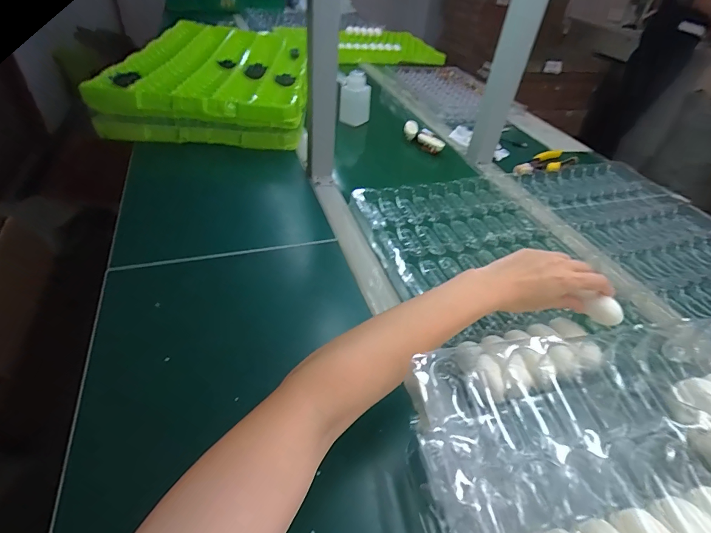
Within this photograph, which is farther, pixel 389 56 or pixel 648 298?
pixel 389 56

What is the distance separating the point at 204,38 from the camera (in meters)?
1.034

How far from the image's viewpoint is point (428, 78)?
1121mm

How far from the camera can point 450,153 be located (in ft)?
2.666

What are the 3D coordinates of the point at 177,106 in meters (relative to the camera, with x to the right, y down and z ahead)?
(-0.341, -0.306, 0.720)

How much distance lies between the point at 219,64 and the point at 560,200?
2.805 feet

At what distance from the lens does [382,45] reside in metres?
1.411

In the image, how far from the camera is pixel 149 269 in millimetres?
461

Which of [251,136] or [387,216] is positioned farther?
[251,136]

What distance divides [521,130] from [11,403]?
1431 millimetres

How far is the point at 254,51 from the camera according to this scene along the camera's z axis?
1118mm

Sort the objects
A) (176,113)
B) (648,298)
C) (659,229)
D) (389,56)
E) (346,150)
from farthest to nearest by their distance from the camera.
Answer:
(389,56), (346,150), (176,113), (659,229), (648,298)

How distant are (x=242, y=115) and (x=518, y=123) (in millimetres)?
682

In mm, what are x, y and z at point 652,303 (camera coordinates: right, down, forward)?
(385, 49, 490)

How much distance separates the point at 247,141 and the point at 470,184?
0.448 meters

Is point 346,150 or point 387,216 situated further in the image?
point 346,150

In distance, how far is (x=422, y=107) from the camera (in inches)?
38.15

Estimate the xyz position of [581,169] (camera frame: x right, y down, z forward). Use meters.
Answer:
(0.446, -0.191, 0.743)

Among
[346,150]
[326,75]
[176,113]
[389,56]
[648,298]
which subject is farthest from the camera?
[389,56]

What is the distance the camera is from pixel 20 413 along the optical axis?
948 mm

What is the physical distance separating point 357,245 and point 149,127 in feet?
1.732

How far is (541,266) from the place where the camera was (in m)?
0.377

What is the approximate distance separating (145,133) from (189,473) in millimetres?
742
